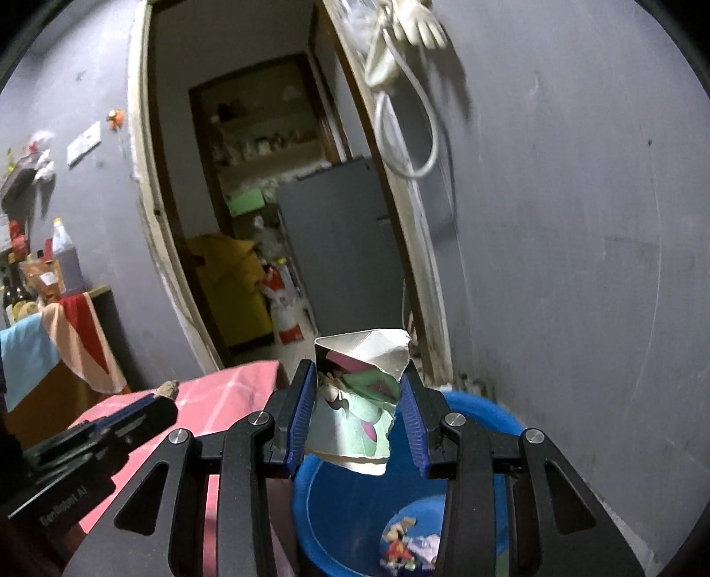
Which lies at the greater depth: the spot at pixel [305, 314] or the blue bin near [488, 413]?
spot at pixel [305, 314]
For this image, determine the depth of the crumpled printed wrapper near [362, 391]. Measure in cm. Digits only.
11.3
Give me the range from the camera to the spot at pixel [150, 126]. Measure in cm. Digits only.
56.0
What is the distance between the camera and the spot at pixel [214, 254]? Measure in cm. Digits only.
150.6
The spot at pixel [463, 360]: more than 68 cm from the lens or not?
yes
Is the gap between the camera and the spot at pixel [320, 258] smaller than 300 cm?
yes
